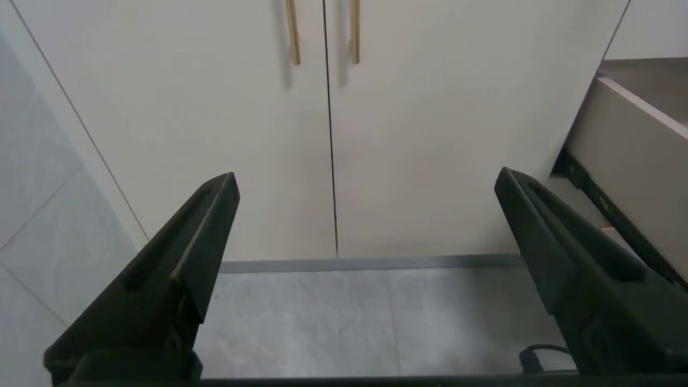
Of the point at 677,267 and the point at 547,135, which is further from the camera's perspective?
the point at 547,135

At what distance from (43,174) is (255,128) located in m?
0.322

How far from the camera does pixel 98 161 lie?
0.604 metres

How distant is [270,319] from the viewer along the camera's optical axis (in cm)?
78.8

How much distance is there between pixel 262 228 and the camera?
713 mm

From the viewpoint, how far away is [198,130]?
0.565 meters

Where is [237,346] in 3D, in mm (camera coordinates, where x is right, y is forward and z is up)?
(-218, 743, -314)

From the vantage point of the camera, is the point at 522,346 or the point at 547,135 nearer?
the point at 547,135

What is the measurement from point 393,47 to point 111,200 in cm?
57.1

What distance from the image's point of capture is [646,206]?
0.444 meters

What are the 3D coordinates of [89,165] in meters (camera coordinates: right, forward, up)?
(-0.434, 0.608, 0.058)

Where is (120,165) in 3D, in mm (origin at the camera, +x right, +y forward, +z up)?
(-380, 608, 58)

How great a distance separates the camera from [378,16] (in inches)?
17.91

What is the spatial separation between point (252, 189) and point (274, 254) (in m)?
0.179

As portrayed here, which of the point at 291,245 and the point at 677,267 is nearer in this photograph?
the point at 677,267

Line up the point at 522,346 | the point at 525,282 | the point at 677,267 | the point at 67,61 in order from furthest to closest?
the point at 525,282 > the point at 522,346 > the point at 67,61 > the point at 677,267

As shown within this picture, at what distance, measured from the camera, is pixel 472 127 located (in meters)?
0.565

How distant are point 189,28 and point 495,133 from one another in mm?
480

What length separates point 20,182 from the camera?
1.623 feet

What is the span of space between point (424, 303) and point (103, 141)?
711mm

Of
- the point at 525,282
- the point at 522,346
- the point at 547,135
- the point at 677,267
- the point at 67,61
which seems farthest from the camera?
the point at 525,282

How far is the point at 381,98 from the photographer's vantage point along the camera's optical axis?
0.531 meters

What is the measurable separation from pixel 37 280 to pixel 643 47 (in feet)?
3.060
